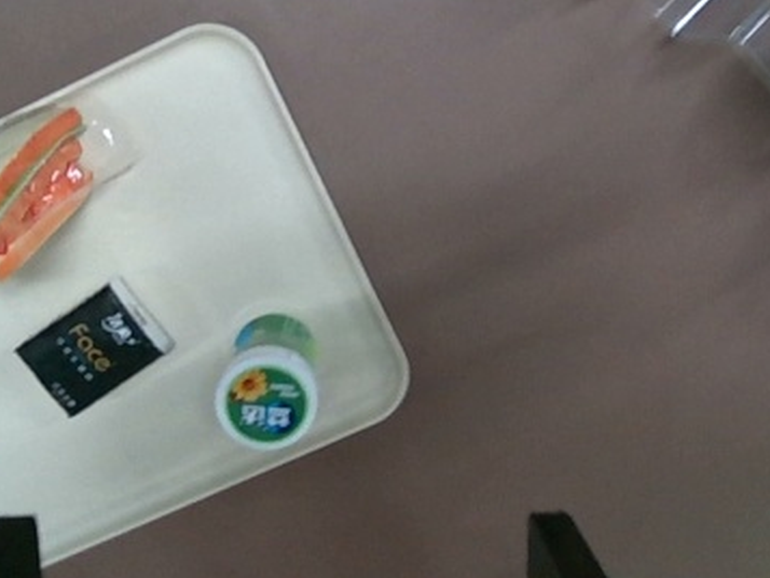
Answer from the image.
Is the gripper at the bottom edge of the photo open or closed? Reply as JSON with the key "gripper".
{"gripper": "open"}
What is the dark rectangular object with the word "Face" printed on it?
A small packet of tissues
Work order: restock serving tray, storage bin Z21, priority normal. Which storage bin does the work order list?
Bin Z21
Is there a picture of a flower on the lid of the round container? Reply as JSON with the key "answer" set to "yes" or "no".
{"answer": "yes"}
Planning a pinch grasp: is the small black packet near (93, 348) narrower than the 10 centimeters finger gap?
Yes.
